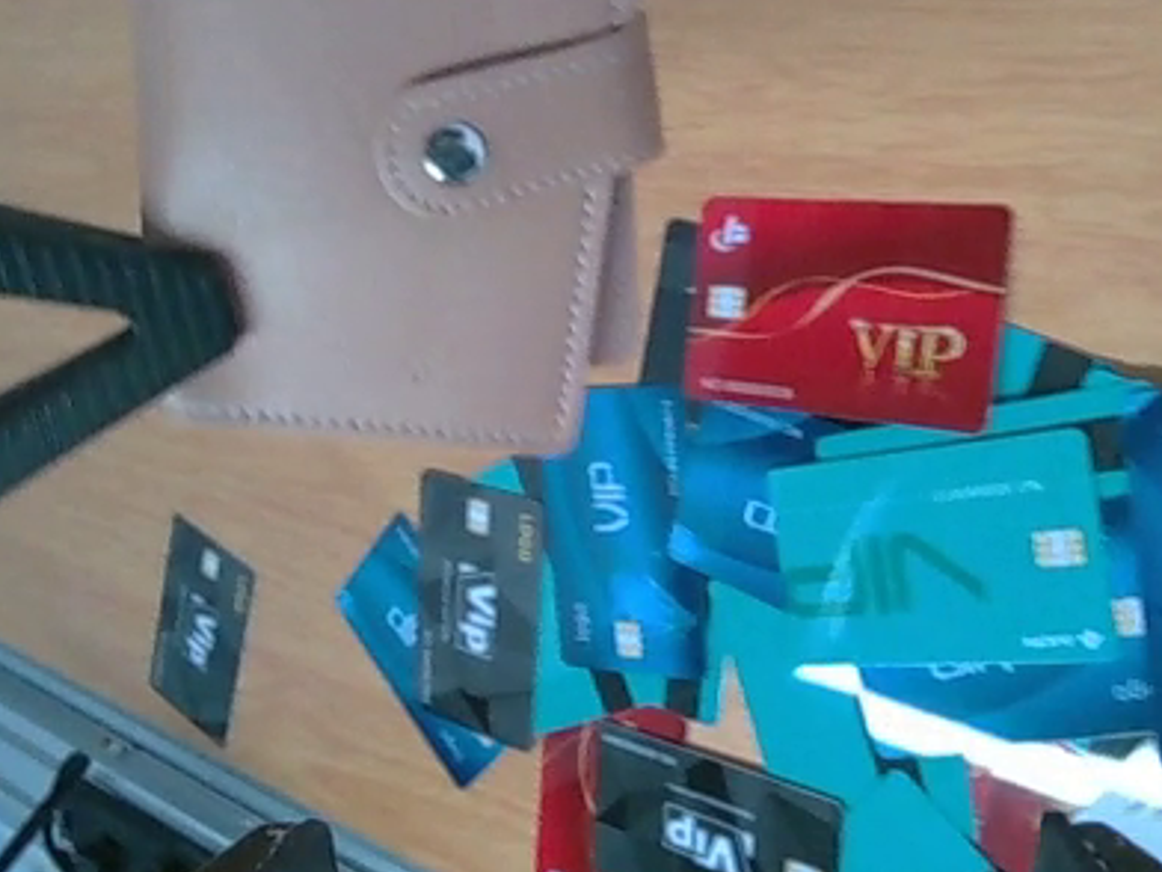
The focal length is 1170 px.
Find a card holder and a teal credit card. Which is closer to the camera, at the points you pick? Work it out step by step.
Card holder: at (398, 93), depth ≈ 17.8 cm
Teal credit card: at (958, 550), depth ≈ 28.3 cm
Comparison: 17.8 < 28.3
Answer: card holder
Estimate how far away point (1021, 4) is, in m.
0.262
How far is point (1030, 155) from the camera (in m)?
0.266
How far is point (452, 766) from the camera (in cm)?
40.3
